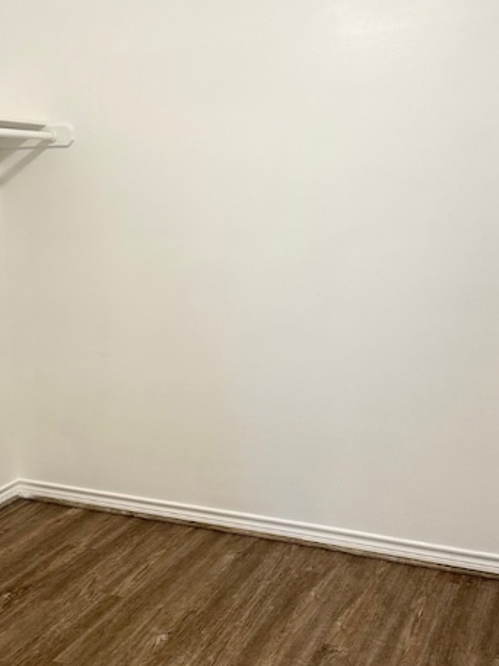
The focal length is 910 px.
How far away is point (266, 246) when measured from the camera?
343 cm

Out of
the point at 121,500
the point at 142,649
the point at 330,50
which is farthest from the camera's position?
the point at 121,500

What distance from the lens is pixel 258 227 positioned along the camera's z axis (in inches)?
135

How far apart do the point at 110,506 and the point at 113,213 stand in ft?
4.10

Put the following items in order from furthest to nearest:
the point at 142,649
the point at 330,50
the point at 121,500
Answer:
the point at 121,500, the point at 330,50, the point at 142,649

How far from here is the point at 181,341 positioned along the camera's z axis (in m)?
3.63

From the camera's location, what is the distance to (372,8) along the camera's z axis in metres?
3.16

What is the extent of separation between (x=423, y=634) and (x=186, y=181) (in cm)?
184

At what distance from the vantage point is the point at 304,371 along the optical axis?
11.3ft

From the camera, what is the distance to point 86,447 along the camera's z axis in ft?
12.8

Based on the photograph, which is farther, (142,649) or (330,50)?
(330,50)

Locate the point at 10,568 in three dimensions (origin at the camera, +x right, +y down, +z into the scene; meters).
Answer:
(-0.88, 0.87, 3.29)

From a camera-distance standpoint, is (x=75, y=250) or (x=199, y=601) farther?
(x=75, y=250)

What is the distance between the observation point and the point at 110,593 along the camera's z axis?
3.09m

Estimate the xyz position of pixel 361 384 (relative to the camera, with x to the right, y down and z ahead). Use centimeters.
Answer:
(41, 19, 338)

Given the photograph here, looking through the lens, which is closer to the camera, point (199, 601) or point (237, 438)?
point (199, 601)

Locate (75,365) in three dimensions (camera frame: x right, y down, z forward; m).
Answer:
(-0.75, 0.14, 3.85)

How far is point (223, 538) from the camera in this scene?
358 centimetres

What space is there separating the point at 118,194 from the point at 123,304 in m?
0.45

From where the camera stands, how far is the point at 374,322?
3.32 meters

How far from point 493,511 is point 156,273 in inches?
61.1

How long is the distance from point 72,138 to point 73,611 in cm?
186

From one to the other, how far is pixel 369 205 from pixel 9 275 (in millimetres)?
1623
